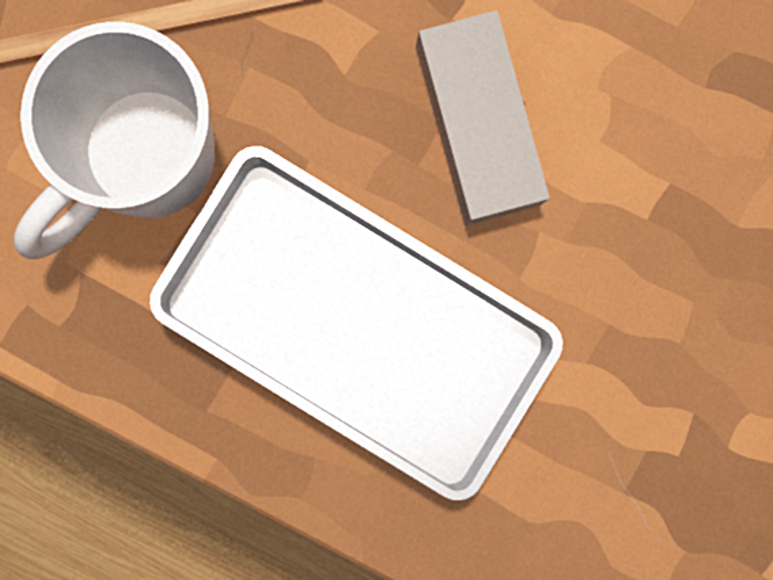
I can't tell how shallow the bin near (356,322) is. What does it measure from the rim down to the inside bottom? 26 mm
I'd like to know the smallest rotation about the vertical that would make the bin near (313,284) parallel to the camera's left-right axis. 31°
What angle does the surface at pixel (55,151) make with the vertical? 5°
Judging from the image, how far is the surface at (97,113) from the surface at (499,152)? 178 mm
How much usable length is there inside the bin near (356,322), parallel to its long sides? 153 mm
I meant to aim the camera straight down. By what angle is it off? 5°
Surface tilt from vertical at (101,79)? 5°
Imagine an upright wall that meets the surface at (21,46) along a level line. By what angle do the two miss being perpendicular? 0°
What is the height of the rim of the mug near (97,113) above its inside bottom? 66 mm
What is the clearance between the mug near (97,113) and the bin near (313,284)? 7 mm
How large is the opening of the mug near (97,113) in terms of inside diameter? 64 mm
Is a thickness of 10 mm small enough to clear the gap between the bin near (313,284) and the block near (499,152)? Yes
